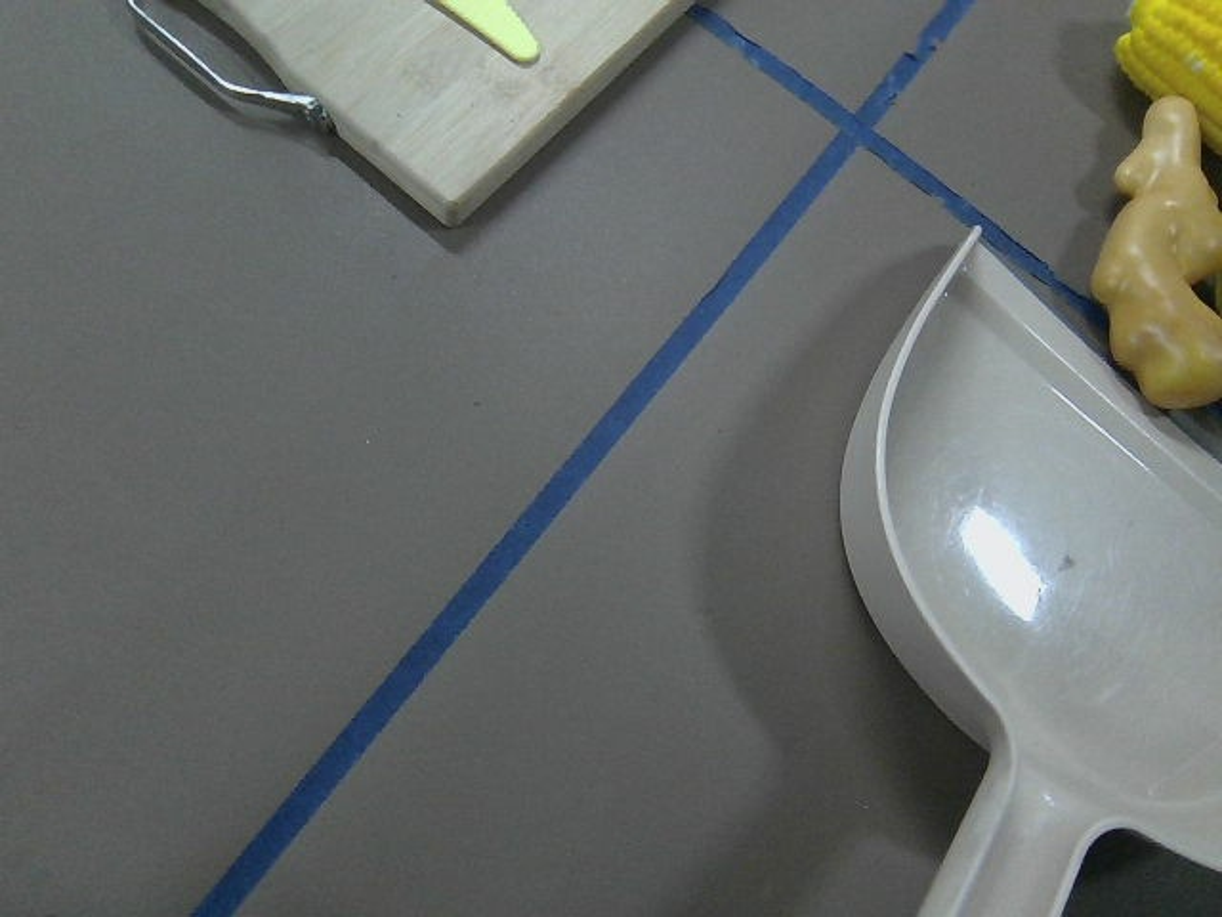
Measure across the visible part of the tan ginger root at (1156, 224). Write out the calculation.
Real span ≈ 12.6 cm
Edge pixels: (1156, 102), (1156, 404)
Span in pixels = 404 - 102 = 302 px
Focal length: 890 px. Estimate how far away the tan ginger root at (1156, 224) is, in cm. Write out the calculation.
Depth = focal length · real span / span in pixels = 890 · 12.6 / 302 = 37.1 cm
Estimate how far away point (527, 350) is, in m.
0.319
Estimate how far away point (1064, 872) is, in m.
0.235
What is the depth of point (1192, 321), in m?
0.332
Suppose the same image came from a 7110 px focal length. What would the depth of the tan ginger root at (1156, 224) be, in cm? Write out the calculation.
Depth = focal length · real span / span in pixels = 7110 · 12.6 / 302 = 296.6 cm
